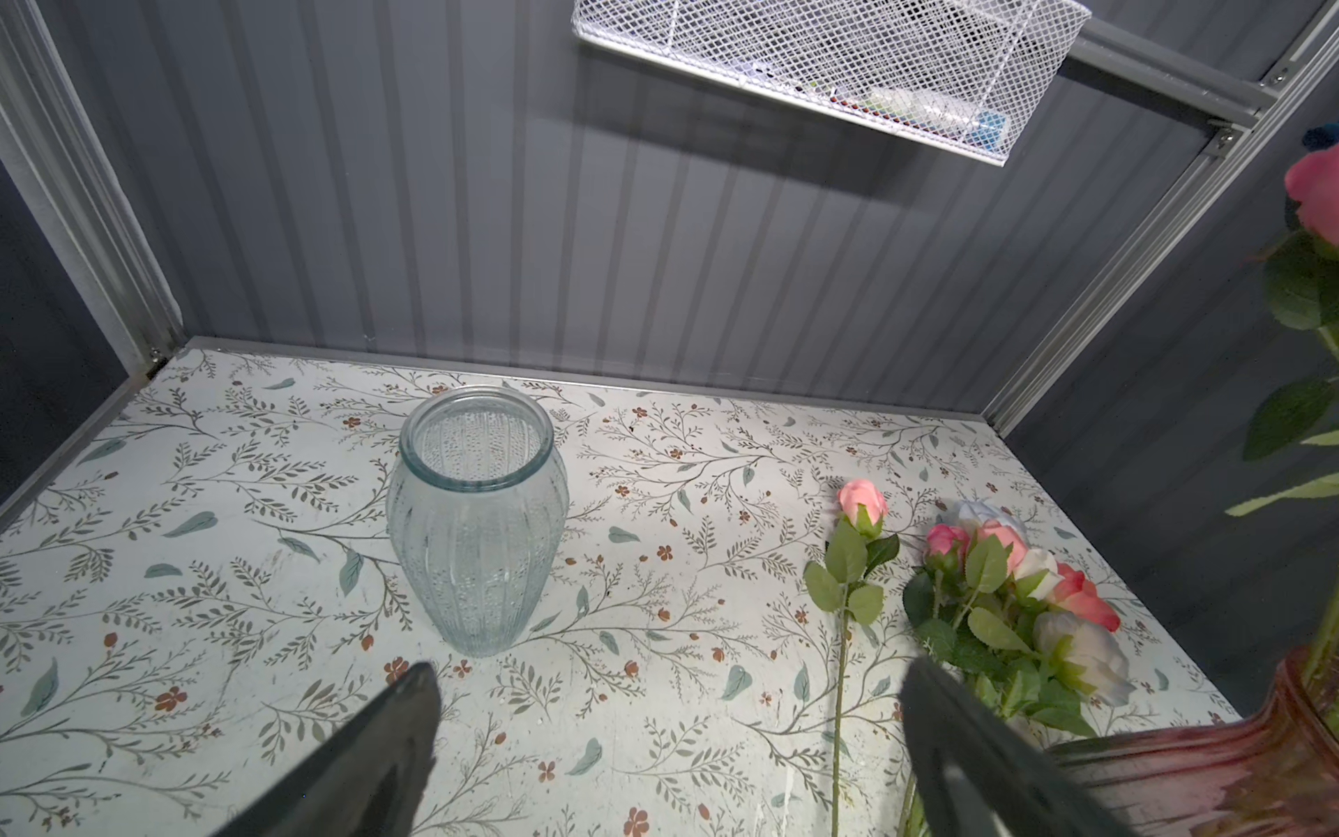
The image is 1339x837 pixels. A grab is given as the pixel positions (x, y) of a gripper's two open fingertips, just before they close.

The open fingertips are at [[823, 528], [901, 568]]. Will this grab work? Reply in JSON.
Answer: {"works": true}

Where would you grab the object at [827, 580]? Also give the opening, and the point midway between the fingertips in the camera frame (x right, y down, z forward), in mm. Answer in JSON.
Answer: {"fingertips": [[821, 536], [900, 578]], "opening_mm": 90, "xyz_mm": [205, 140, 509]}

